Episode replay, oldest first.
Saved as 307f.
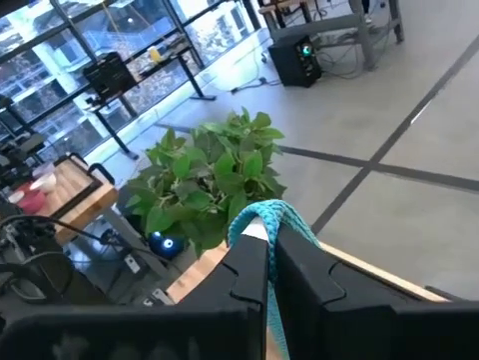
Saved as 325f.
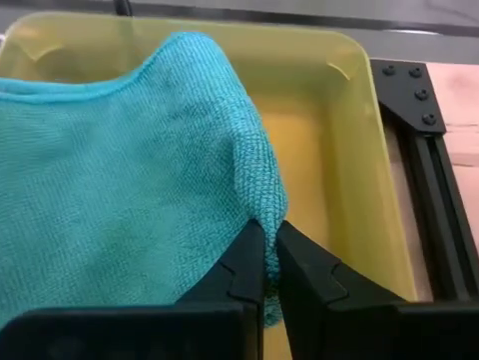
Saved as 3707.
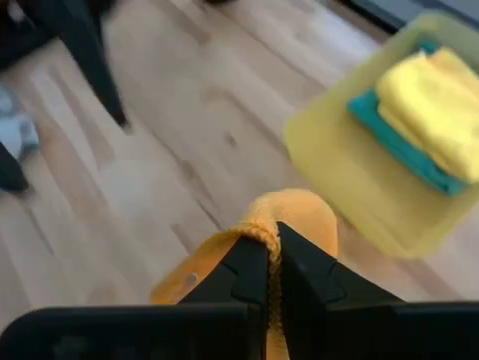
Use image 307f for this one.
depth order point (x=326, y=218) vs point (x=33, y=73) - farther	point (x=33, y=73)
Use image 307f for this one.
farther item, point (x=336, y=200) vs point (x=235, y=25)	point (x=235, y=25)
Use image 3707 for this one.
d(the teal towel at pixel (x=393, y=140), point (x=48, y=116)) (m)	0.48
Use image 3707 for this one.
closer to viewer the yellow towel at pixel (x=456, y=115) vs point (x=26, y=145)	yellow towel at pixel (x=456, y=115)
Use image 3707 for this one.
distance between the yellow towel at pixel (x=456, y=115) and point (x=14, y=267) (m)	0.54
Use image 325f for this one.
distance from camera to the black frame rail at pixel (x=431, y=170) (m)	0.20
